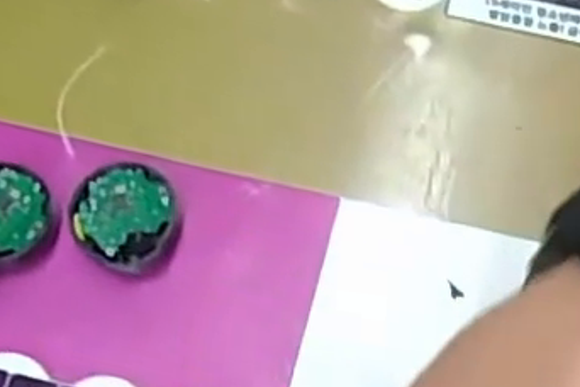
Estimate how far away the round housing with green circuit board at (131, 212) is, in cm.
28.1
